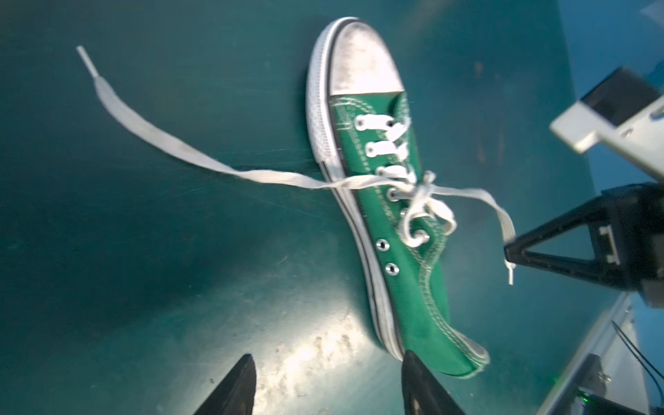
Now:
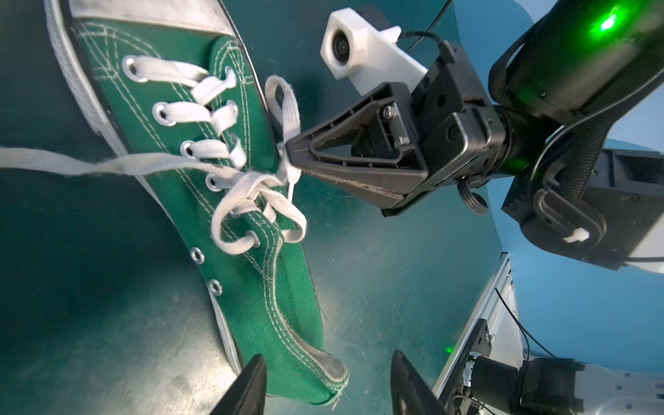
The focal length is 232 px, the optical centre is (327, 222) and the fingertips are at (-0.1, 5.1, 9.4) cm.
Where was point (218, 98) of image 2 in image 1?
[401, 137]
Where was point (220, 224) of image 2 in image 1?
[408, 223]
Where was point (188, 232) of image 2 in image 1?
[380, 228]
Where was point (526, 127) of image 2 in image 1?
out of view
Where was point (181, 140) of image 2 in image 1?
[377, 166]
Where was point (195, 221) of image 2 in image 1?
[385, 220]
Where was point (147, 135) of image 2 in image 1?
[361, 163]
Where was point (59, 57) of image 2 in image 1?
[314, 117]
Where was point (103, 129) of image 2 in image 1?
[329, 159]
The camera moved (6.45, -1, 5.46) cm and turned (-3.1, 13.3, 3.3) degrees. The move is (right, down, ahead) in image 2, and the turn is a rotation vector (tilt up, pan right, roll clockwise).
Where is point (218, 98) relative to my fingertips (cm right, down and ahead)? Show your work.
Same point in image 1: (401, 137)
Lens distortion: small
Without the rotation = (401, 137) rotated by (3.1, -13.3, -3.3) degrees = (341, 124)
Shift in x = 341 - 218 = 123 px
Pixels from centre = 341 - 327 = 14 px
Depth = (focal length · move right - pixels from centre · move ahead) / shift = (232 · 6.45 - 14 · 5.46) / 123 = (1496.4 - 76.44) / 123 = 1419.96 / 123 = 11.5 cm
Right of the camera ≈ -5.4 cm
Down from the camera ≈ -5.7 cm
From the fingertips = (right, down, depth) - fingertips = (-5.4, -5.7, 11.5) - (-0.1, 5.1, 9.4) = (-5.3, -10.8, 2.1) cm
Would the fingertips close on that exact spot? no
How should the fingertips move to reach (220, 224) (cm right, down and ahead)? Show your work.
Same point in image 1: (408, 223)
Lens distortion: small
Without the rotation = (408, 223) rotated by (3.1, -13.3, -3.3) degrees = (351, 208)
Shift in x = 351 - 220 = 131 px
Pixels from centre = 351 - 327 = 24 px
Depth = (focal length · move right - pixels from centre · move ahead) / shift = (232 · 6.45 - 24 · 5.46) / 131 = (1496.4 - 131.04) / 131 = 1365.36 / 131 = 10.4 cm
Right of the camera = (x - centre x) · depth / focal length = (220 - 327) · 10.4 / 232 = -4.8 cm
Down from the camera = (y - centre y) · depth / focal length = (224 - 222) · 10.4 / 232 = 0.1 cm
From the fingertips = (right, down, depth) - fingertips = (-4.8, 0.1, 10.4) - (-0.1, 5.1, 9.4) = (-4.7, -5.0, 1.0) cm
Would the fingertips close on that exact spot? no
